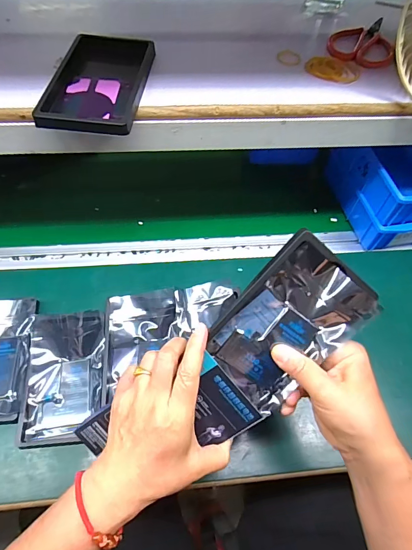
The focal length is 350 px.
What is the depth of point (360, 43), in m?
0.459
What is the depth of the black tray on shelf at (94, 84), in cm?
38.5
